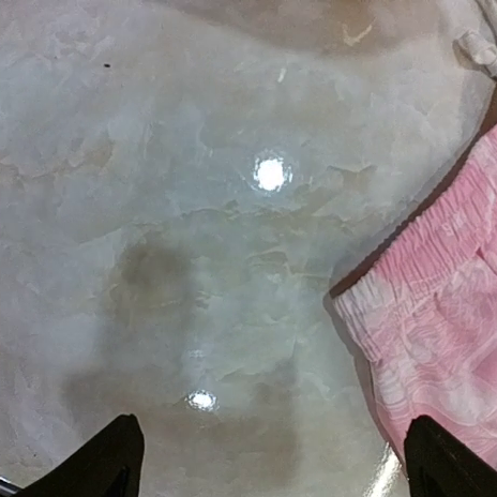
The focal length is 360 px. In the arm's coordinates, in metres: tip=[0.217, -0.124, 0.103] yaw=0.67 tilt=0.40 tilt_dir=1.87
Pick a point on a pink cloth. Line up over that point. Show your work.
Pink cloth: at (483, 320)
Where the gripper would land: (245, 337)
Error right in the picture ≈ 0.138 m
Error up in the picture ≈ 0.005 m
Picture right, in the arm's axes = (cos(yaw), sin(yaw)) = (cos(0.67), sin(0.67)) = (0.784, 0.621)
Picture up, in the arm's axes = (-sin(yaw), cos(yaw)) = (-0.621, 0.784)
Move = error right × picture right + error up × picture up = 0.138 × (0.784, 0.621) + 0.005 × (-0.621, 0.784) = (0.105, 0.090) m
Target = tip + move = (0.217, -0.124) + (0.105, 0.090) = (0.322, -0.034) m
Distance to move = √(0.105² + 0.090²) = 0.138 m
Lined up already (within 0.02 m)? 0.138 ≥ 0.02, so no
